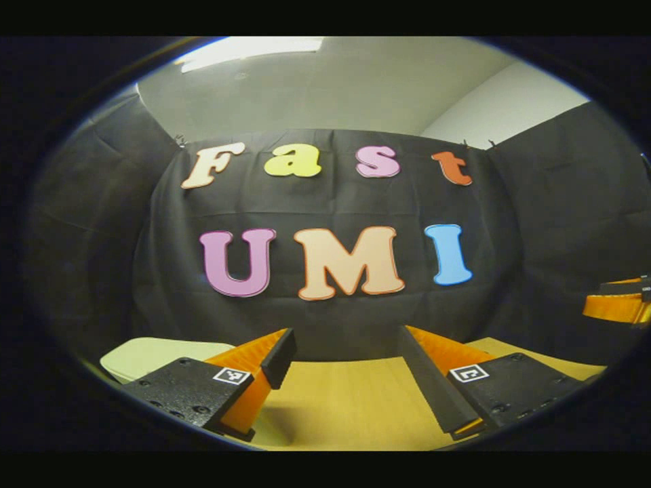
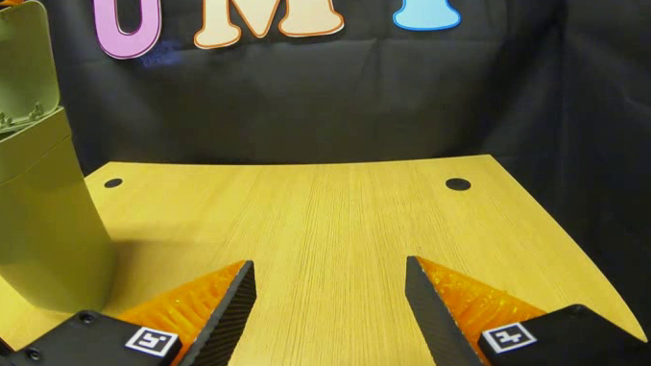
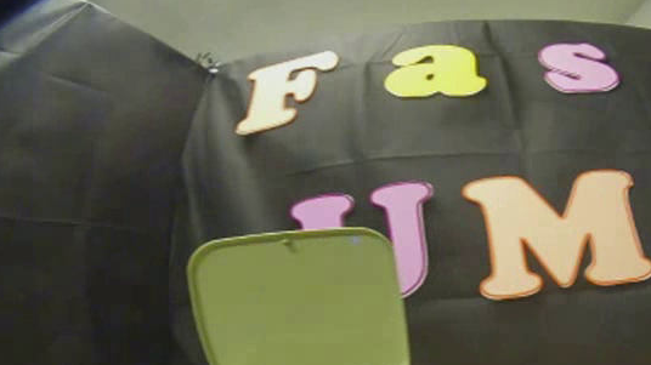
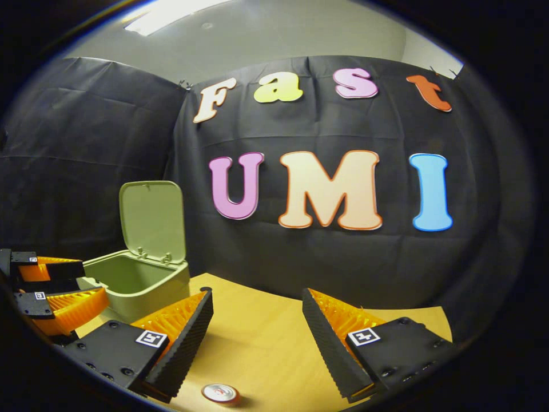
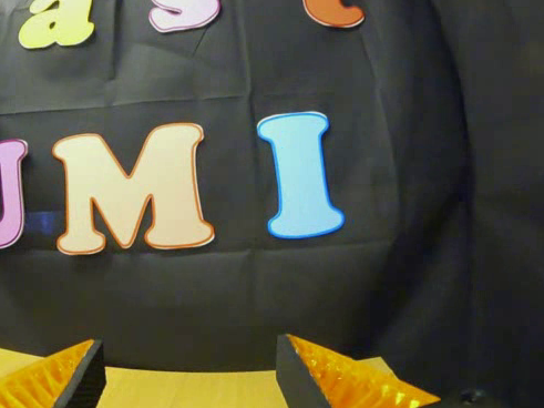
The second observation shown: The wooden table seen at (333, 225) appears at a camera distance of 0.536m.
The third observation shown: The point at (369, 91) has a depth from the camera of 0.930m.
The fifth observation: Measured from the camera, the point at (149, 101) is 0.766m away.
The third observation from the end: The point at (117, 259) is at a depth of 0.723m.
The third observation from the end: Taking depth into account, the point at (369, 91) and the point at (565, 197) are 0.540m apart.
